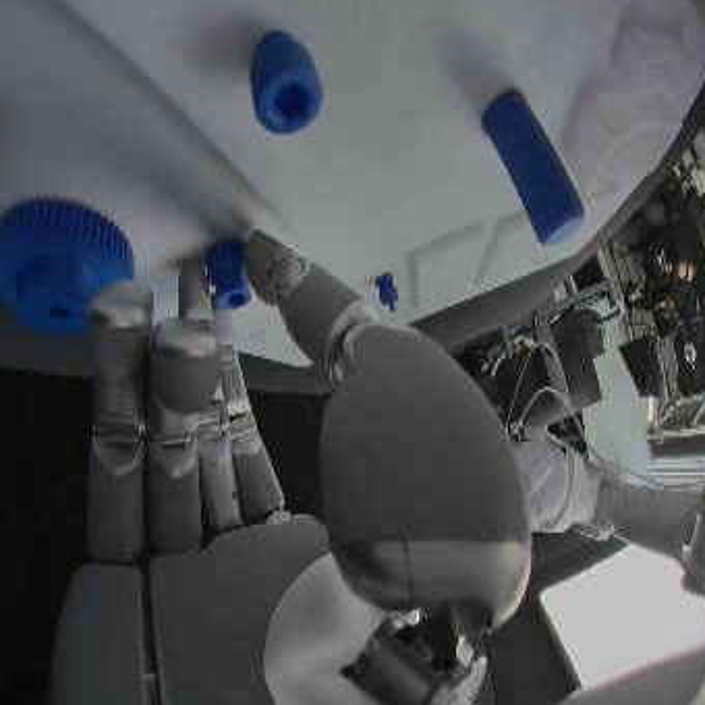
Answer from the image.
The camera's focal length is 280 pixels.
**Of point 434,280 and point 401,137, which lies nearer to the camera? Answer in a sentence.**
Between point 401,137 and point 434,280, the nearer to the camera turns out to be point 401,137.

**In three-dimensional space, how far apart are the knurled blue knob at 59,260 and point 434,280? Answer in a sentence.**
The direct distance between the knurled blue knob at 59,260 and point 434,280 works out to 22.9 cm.

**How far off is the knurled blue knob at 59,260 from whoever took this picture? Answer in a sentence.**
The camera sees the knurled blue knob at 59,260 at a depth of 5.4 cm.

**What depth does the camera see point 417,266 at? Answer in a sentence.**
Point 417,266 sits 18.4 cm from the camera.

